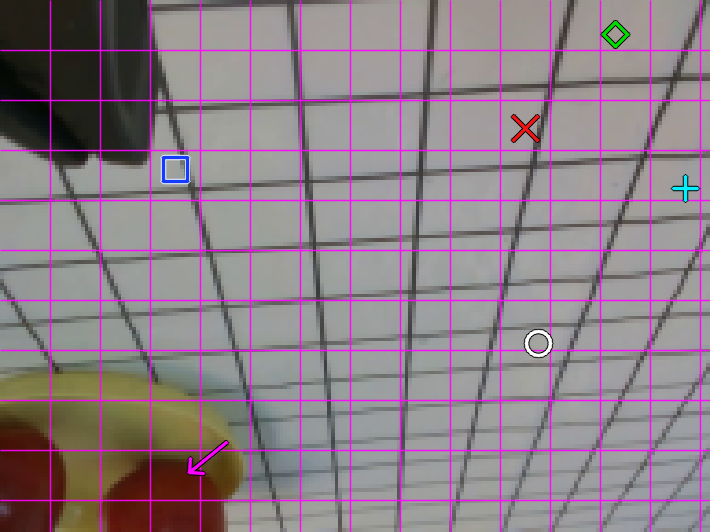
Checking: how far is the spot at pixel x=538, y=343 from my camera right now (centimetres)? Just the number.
39.5
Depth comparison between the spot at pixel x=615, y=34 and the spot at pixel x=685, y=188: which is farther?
spot at pixel x=685, y=188
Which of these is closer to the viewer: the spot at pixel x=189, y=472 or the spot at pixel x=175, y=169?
spot at pixel x=175, y=169
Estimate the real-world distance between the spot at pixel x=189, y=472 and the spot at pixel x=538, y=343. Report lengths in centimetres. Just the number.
22.8
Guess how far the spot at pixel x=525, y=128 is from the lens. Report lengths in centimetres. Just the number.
27.6
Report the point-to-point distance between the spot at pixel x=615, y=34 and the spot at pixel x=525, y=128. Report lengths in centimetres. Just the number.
4.8
